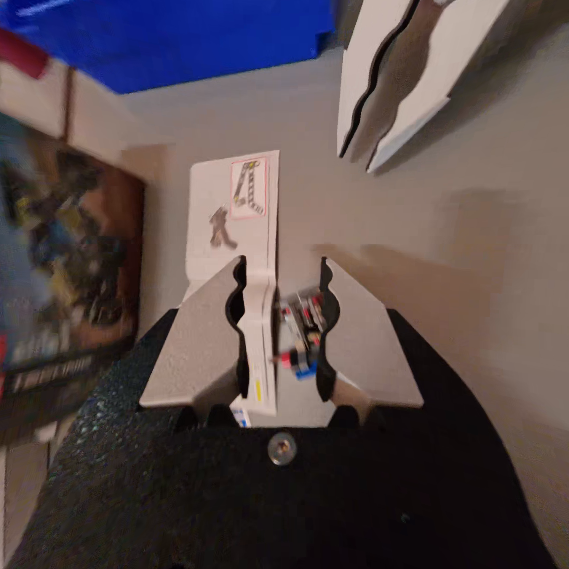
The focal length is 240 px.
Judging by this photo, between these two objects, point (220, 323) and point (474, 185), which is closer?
point (220, 323)

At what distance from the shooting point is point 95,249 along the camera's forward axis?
0.24 meters

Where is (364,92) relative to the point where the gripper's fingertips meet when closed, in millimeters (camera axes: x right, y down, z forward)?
(53, -112, 5)

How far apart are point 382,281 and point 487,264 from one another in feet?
0.26

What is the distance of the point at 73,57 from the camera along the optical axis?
248 millimetres

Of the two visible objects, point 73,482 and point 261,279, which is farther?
point 261,279

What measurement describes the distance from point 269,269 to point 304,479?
0.667ft

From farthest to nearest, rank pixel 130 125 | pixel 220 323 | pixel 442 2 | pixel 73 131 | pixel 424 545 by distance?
1. pixel 73 131
2. pixel 130 125
3. pixel 442 2
4. pixel 220 323
5. pixel 424 545

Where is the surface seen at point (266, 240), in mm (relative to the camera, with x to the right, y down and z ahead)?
(-18, -45, 243)

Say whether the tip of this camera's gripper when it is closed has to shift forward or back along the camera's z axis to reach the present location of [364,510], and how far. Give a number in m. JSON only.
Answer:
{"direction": "back", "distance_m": 0.111}

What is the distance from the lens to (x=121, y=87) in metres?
0.29

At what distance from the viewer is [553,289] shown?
0.18 m

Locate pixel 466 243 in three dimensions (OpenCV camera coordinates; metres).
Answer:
(0.149, -0.034, 0.196)

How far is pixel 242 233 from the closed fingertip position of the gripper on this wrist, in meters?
0.11

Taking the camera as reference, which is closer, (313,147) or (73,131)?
(313,147)

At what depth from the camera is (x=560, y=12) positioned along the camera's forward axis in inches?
7.06

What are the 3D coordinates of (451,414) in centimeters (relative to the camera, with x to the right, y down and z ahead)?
(4.2, 3.3, 6.0)

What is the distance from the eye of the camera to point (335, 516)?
0.04 metres

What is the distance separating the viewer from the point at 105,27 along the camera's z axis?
212 millimetres

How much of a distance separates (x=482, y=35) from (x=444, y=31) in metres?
0.02

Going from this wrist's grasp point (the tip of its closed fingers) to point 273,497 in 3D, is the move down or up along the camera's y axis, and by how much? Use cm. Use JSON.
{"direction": "down", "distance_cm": 5.3}

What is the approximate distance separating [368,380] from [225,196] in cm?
24.4

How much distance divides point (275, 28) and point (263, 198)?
13.8 cm

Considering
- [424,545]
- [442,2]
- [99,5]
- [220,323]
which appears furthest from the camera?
[99,5]

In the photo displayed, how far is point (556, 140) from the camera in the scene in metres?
0.18

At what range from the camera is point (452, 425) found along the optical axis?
0.190 feet

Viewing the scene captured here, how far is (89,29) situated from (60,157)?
0.12 m
